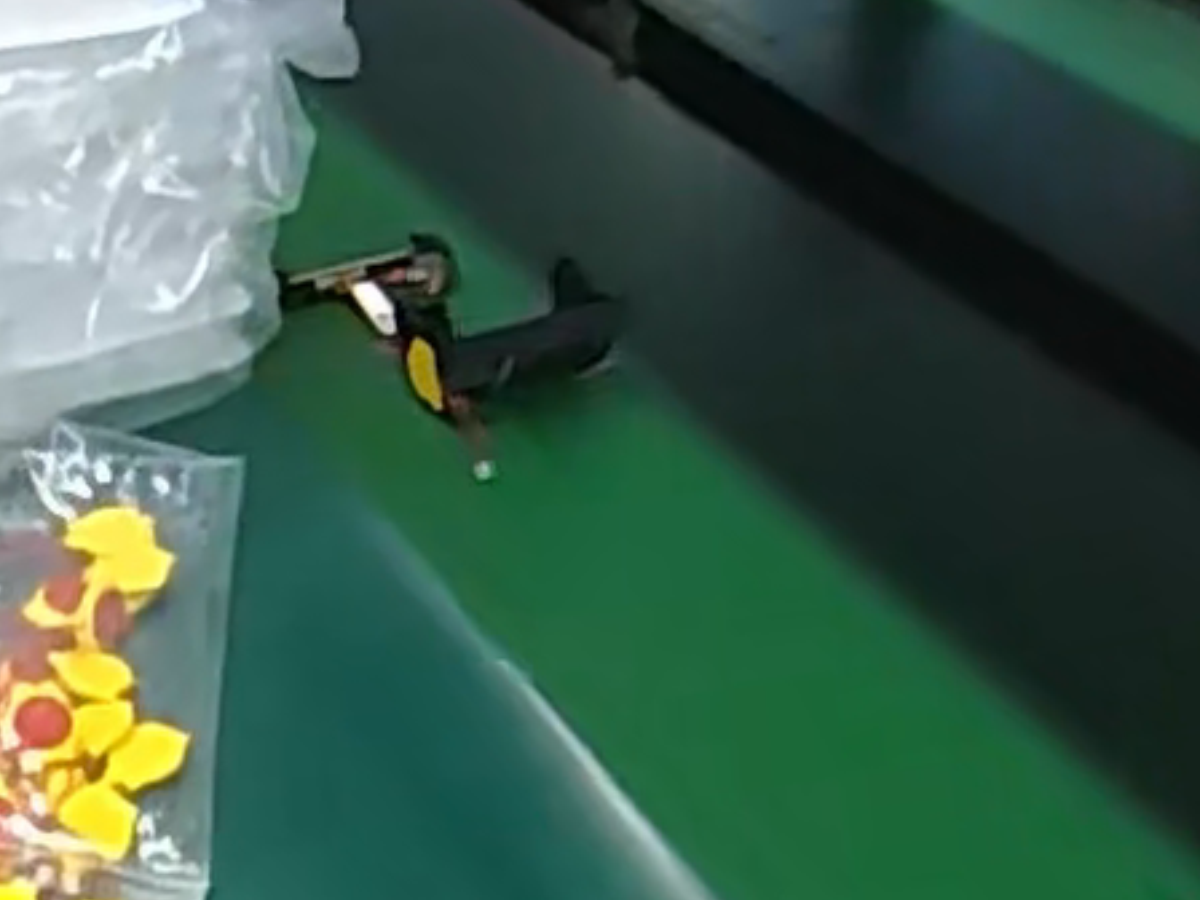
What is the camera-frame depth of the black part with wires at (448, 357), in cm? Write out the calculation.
Edge pixels: (278, 280), (497, 471)
Real size across the line of sight ≈ 10.4 cm
Size in the image = √((497 − 278)² + (471 − 280)²) = 291 px
Focal length ≈ 1890 px
Distance from the camera = focal length × real size ÷ size in the image = 1890 × 10.4 ÷ 291 = 67.5 cm
